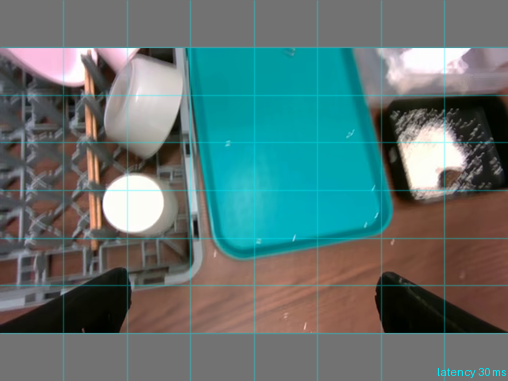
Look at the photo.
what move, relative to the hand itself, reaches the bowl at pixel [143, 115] left 0.116 metres, up 0.025 metres and forward 0.205 metres
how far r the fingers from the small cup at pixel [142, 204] 0.197 metres
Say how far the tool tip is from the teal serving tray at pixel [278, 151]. 0.347 metres
